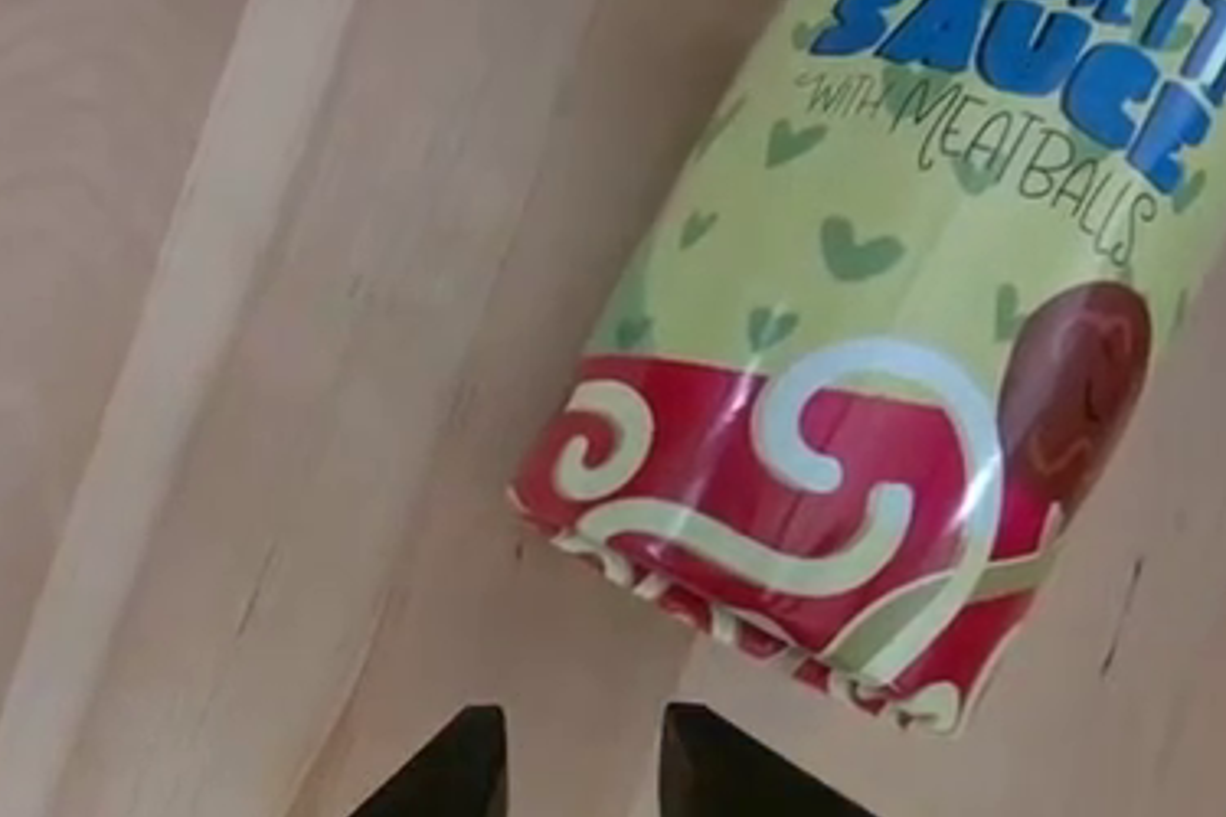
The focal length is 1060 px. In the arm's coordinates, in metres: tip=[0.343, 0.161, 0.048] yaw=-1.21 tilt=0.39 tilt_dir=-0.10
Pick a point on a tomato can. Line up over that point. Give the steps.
Tomato can: at (998, 129)
Spot straight below the gripper: (479, 679)
Error right in the image ≈ 0.046 m
Error up in the image ≈ 0.065 m
Image right, in the arm's axes = (cos(yaw), sin(yaw)) = (cos(-1.21), sin(-1.21)) = (0.353, -0.936)
Image up, in the arm's axes = (-sin(yaw), cos(yaw)) = (0.936, 0.353)
Move = error right × image right + error up × image up = 0.046 × (0.353, -0.936) + 0.065 × (0.936, 0.353) = (0.077, -0.020) m
Goal = tip + move = (0.343, 0.161) + (0.077, -0.020) = (0.420, 0.141) m
Distance to move = √(0.077² + (-0.020)²) = 0.080 m
Lined up before the move (within 0.02 m)? 0.080 ≥ 0.02, so no
